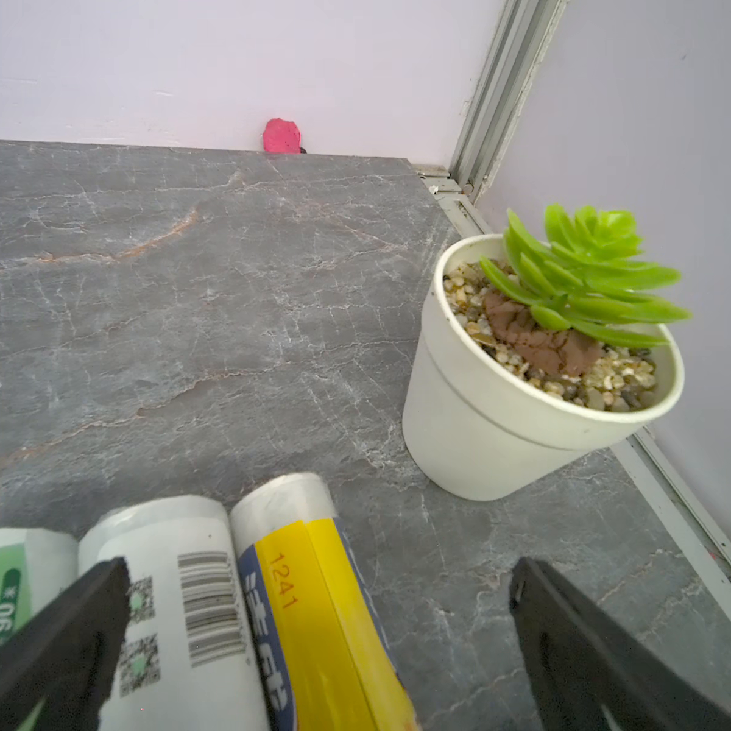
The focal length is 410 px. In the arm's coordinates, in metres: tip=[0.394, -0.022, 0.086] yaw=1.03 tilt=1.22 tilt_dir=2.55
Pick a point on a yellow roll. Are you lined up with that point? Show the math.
Yellow roll: pixel (318, 607)
Where the gripper would land if lowered straight down: (303, 626)
Offset right in the picture ≈ 0.004 m
Offset up in the picture ≈ 0.005 m
Picture right, in the arm's axes = (cos(yaw), sin(yaw)) = (cos(1.03), sin(1.03)) = (0.515, 0.857)
Picture up, in the arm's axes = (-sin(yaw), cos(yaw)) = (-0.857, 0.515)
Move = offset right × picture right + offset up × picture up = 0.004 × (0.515, 0.857) + 0.005 × (-0.857, 0.515) = (-0.002, 0.006) m
Goal = tip + move = (0.394, -0.022) + (-0.002, 0.006) = (0.392, -0.016) m
Distance to move = √((-0.002)² + 0.006²) = 0.006 m
Lined up (within 0.02 m)? 0.006 < 0.02, so yes
